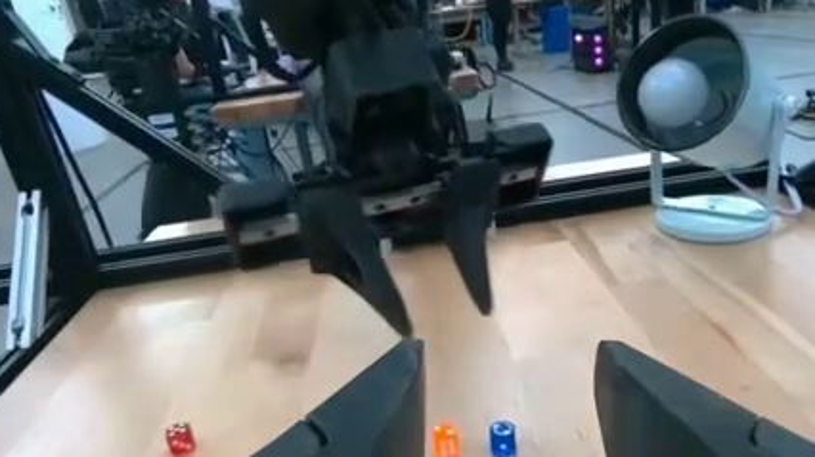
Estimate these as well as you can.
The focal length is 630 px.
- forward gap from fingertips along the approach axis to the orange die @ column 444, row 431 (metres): 0.19
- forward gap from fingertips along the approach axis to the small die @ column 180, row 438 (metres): 0.21
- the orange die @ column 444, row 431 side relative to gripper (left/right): left
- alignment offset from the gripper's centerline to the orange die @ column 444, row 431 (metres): 0.02 to the left / 0.15 down
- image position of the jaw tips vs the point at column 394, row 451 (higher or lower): higher
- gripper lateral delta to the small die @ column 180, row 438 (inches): 7 to the left
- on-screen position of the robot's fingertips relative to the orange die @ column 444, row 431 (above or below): above
